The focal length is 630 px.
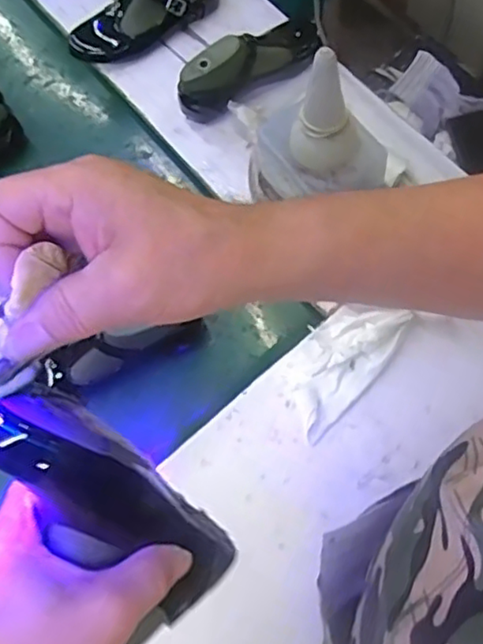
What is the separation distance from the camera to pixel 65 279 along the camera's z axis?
0.920ft

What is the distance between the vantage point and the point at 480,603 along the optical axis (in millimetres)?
279

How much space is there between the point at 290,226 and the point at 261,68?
54.9cm

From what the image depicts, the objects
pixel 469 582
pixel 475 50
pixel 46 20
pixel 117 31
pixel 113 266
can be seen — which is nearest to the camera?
pixel 113 266

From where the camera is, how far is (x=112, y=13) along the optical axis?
0.815 m

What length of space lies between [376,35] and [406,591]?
1.766 m

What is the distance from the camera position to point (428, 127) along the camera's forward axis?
0.878 metres

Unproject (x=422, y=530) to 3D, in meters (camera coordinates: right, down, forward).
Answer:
(0.101, 0.112, 0.354)

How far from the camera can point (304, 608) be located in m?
0.646

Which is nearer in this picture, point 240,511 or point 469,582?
point 469,582

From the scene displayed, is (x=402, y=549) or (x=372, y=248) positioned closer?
(x=372, y=248)

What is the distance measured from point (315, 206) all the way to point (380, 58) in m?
1.573

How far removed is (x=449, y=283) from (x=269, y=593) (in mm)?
444

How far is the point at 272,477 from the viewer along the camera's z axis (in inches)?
26.43

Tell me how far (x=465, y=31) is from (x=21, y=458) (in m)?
1.650

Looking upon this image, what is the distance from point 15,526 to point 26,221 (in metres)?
0.160

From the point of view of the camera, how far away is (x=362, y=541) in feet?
1.836

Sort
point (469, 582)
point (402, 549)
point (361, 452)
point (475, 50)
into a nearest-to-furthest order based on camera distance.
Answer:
1. point (469, 582)
2. point (402, 549)
3. point (361, 452)
4. point (475, 50)

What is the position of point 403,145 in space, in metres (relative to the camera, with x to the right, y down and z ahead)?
(0.206, -0.224, 0.759)

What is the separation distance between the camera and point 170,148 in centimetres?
81.5

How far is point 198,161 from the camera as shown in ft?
2.602

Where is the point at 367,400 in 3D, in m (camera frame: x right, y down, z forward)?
(0.136, 0.081, 0.677)

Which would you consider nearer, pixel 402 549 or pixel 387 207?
pixel 387 207
